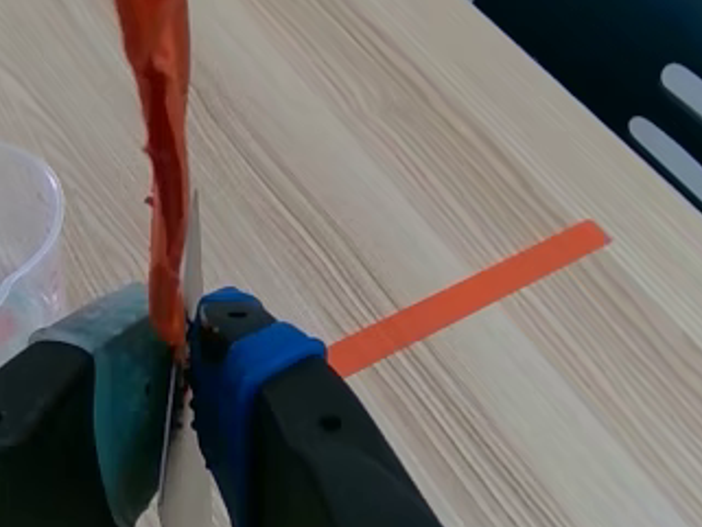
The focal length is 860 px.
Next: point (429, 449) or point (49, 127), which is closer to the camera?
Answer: point (429, 449)
